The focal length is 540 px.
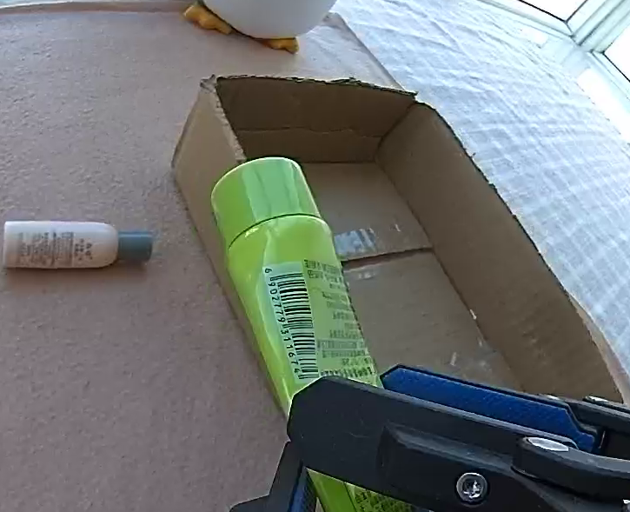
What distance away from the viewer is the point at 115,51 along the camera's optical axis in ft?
1.125

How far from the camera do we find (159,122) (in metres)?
0.319

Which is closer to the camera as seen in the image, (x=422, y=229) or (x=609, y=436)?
(x=609, y=436)

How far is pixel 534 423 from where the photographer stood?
120mm

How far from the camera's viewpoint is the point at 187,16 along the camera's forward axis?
1.333ft

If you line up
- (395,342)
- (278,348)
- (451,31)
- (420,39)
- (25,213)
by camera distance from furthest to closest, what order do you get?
(451,31) > (420,39) > (395,342) > (25,213) > (278,348)

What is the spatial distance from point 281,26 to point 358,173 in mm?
154

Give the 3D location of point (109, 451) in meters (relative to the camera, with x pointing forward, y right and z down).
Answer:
(0.192, -0.084, 0.075)

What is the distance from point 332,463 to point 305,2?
39.5 centimetres

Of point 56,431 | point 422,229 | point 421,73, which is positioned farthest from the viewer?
point 421,73

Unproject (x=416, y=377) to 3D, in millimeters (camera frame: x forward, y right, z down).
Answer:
(135, 26, 32)

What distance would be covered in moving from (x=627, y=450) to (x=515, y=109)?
2.019 feet

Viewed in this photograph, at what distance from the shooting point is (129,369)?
0.718 ft

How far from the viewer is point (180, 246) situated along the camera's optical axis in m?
0.271

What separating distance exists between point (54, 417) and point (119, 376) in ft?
0.114

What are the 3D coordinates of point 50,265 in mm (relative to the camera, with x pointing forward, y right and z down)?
(222, -120, 2)

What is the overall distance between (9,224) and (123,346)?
0.076 meters

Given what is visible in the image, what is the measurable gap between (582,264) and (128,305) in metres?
0.425

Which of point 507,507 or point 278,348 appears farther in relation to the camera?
point 278,348

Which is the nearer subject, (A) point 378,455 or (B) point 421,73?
(A) point 378,455

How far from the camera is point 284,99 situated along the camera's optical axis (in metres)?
0.299

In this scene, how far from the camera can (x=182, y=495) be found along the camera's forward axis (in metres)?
0.195

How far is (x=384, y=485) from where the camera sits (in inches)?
3.25
